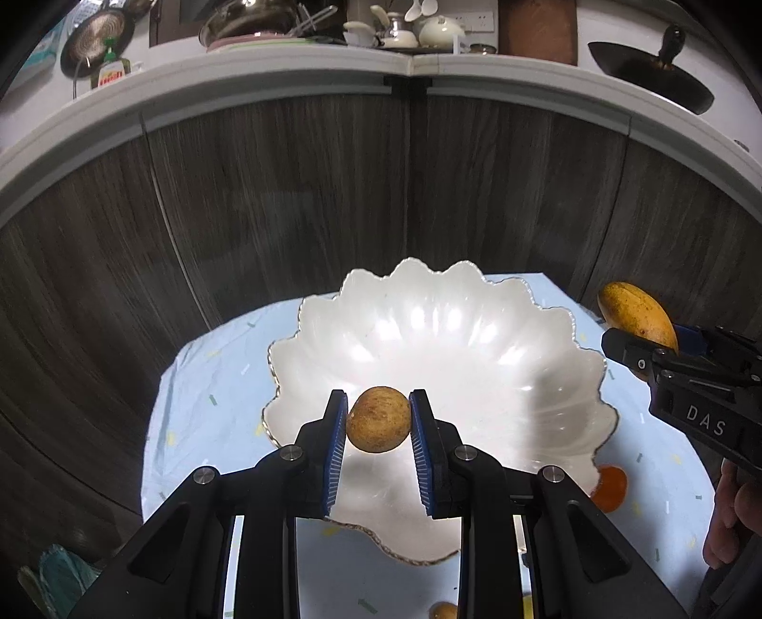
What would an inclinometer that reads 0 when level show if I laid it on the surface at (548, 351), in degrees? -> 58 degrees
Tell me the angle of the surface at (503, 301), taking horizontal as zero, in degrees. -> 59 degrees
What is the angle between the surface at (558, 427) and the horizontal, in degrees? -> 43 degrees
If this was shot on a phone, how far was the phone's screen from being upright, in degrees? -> 39 degrees
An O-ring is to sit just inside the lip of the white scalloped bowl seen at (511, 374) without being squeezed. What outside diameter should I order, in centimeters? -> 26.1 cm
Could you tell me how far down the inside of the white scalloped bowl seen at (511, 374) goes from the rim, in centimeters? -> 6.1 cm
